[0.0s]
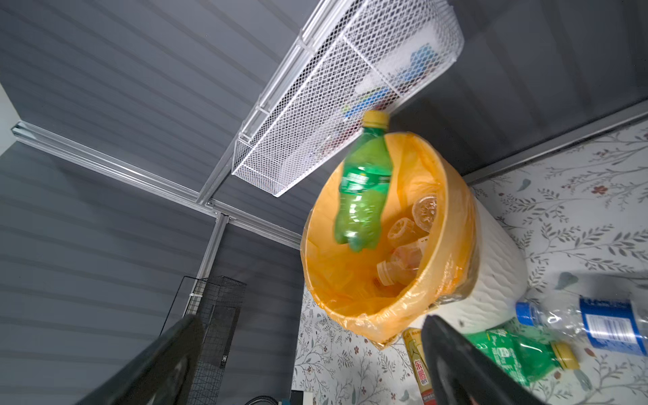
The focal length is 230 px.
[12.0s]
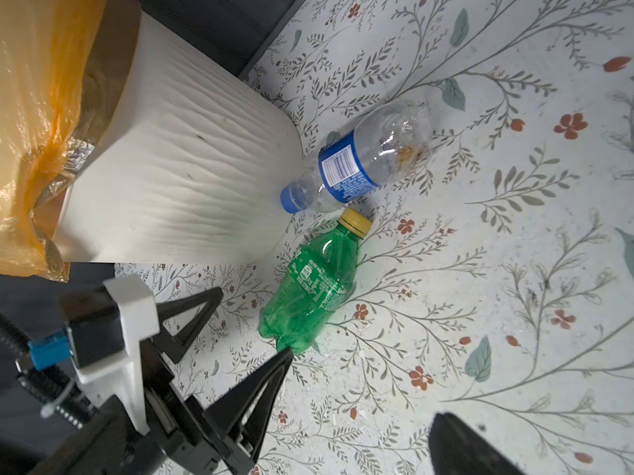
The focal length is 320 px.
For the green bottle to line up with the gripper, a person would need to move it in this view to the left.
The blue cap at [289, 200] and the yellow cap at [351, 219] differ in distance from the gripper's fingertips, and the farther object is the blue cap.
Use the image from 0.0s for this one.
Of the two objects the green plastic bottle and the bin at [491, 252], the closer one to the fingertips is the green plastic bottle.
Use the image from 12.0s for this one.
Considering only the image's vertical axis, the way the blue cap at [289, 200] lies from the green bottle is up.
